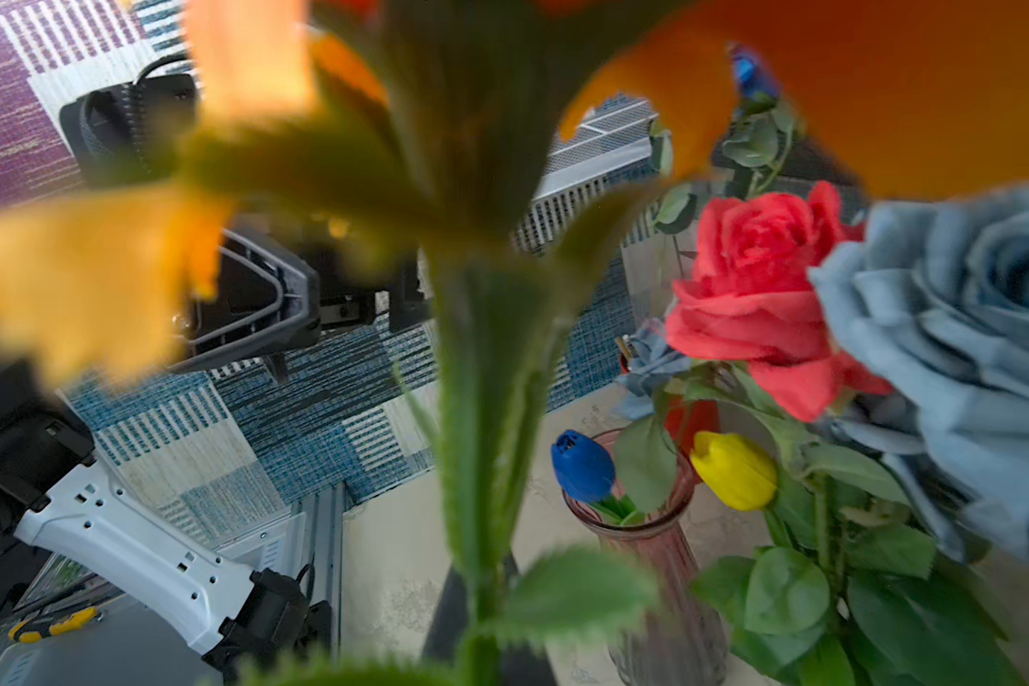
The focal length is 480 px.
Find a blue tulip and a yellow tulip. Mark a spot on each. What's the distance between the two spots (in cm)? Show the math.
Blue tulip: pixel (582, 462), depth ≈ 27.8 cm
Yellow tulip: pixel (733, 465), depth ≈ 25.3 cm
Difference in the image plane ≈ 7.5 cm
Depth difference = 27.8 − 25.3 = 2.5 cm
Distance = √(difference in the image plane² + depth difference²) = √(7.5² + 2.5²) = 7.9 cm
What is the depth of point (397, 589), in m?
0.613
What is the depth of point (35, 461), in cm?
39.0
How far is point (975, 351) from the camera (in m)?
0.119
